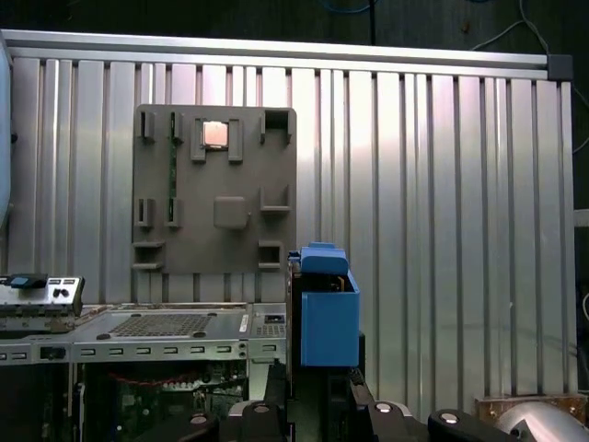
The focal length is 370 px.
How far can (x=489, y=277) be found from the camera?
1.661 feet

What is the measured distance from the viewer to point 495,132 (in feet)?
1.695

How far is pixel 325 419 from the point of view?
0.408ft

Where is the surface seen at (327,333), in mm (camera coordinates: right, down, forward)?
(11, 36, 121)

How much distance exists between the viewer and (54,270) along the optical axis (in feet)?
1.491

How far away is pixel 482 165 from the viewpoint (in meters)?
0.513

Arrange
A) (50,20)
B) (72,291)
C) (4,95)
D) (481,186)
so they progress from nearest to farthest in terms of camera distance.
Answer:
1. (72,291)
2. (4,95)
3. (481,186)
4. (50,20)

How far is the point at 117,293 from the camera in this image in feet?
1.511

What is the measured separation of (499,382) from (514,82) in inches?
16.85

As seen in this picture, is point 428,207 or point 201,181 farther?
point 428,207

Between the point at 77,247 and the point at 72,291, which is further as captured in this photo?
the point at 77,247

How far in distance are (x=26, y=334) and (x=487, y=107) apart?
2.020ft

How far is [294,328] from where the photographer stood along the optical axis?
0.419ft

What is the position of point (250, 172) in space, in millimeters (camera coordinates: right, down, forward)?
(-57, -68, 474)

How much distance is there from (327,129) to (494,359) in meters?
0.396

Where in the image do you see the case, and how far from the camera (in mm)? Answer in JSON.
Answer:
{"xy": [146, 350], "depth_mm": 298}

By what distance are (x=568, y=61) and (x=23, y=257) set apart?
79.5 cm

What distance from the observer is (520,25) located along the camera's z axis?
4.572 ft
